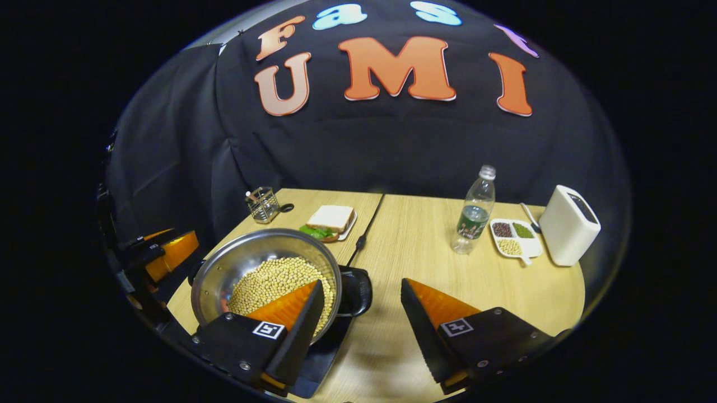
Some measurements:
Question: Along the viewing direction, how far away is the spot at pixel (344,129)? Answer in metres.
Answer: 0.564

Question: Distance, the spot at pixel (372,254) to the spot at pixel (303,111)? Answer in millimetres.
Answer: 582

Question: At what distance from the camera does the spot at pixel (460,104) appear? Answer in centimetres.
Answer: 41.8

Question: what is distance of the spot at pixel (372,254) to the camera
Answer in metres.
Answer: 0.395

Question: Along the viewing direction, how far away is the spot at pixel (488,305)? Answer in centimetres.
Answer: 21.9

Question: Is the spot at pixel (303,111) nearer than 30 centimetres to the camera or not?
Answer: No.

